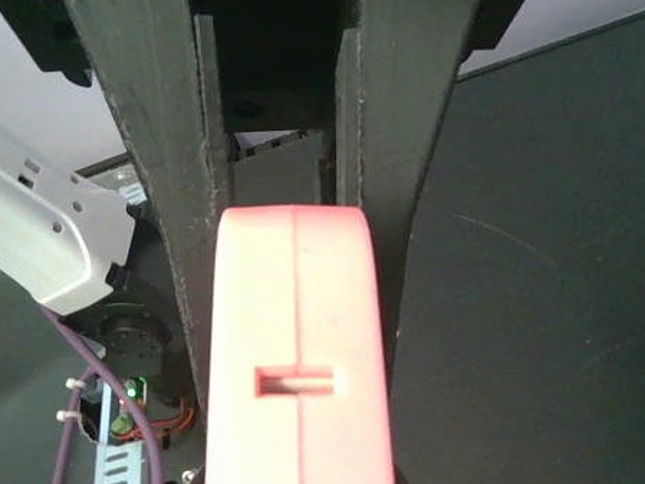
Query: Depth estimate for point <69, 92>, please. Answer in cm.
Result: approx. 58.2 centimetres
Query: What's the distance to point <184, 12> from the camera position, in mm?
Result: approx. 81 millimetres
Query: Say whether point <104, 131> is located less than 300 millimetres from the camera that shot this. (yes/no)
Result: no
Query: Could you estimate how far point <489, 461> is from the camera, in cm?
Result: approx. 34.0 centimetres
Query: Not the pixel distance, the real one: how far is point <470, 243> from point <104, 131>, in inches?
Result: approx. 16.6 inches
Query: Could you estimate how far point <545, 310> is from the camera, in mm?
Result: approx. 393 millimetres
